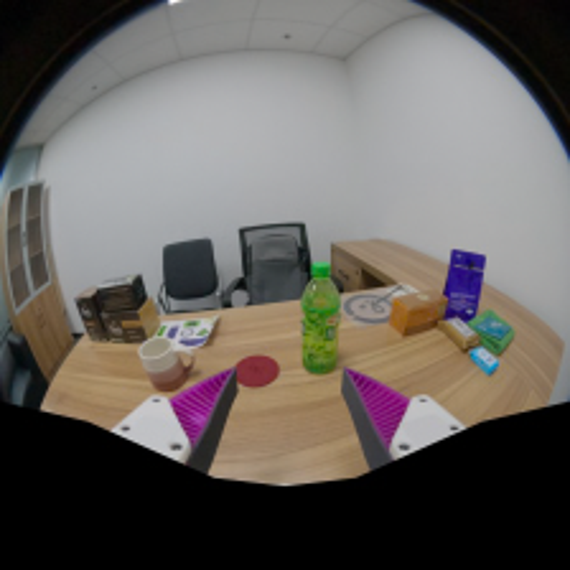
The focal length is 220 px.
What is the Euclidean distance between the counter at (306,421) and the cup at (164,362) (mm)? A rough figure will do. Return JSON.
Answer: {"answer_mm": 257}
Which is the closer of the two, the green bottle at (321,321) or the surface at (441,192)? Return JSON.
Answer: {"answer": "green bottle at (321,321)"}
Quick one: depth of the cup at (164,362) (mm)? A rough figure will do. Return JSON.
Answer: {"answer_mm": 327}
Is the bench at (281,428) at less than 200 millimetres from the camera? Return JSON.
Answer: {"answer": false}
